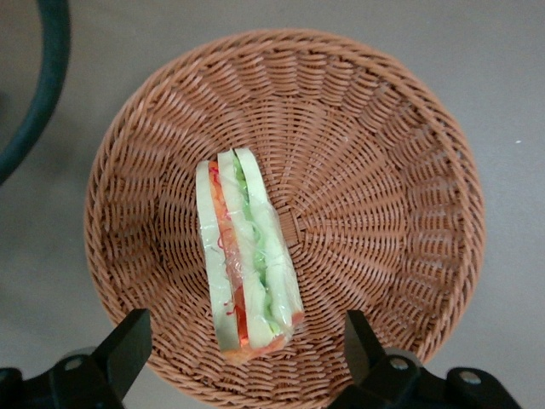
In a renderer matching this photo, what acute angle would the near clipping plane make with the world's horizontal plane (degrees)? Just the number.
8
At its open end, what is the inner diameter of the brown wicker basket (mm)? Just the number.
269
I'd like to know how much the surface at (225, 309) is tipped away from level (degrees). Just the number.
28
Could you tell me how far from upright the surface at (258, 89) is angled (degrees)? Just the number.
33
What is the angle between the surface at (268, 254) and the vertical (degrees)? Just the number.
48
